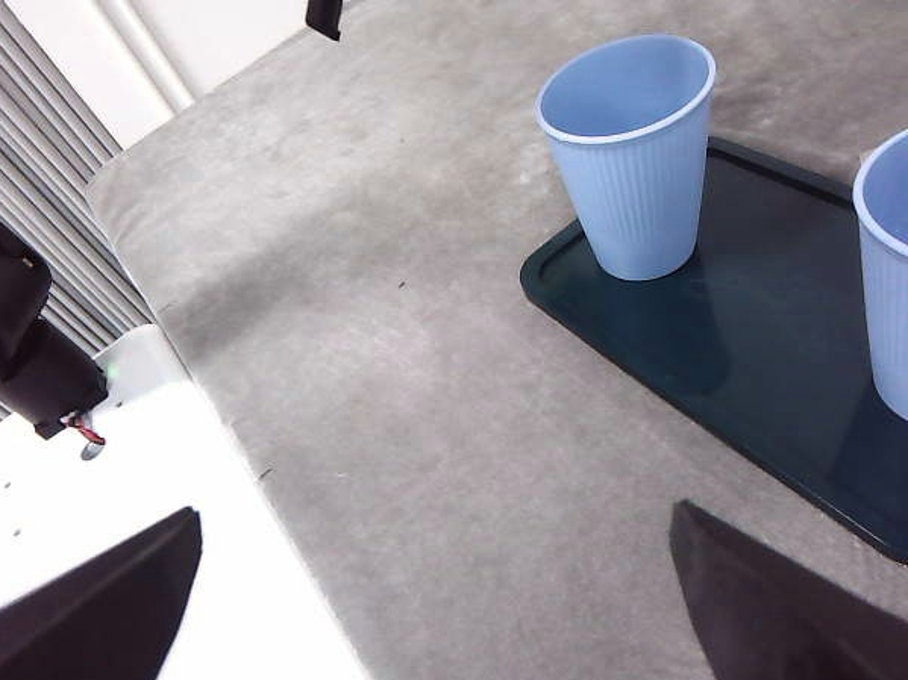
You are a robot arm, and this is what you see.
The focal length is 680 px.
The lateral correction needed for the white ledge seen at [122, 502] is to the left.
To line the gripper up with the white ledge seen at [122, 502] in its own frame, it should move 19.7 centimeters to the left and 16.7 centimeters down.
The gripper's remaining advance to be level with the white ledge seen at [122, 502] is 26.8 centimeters.
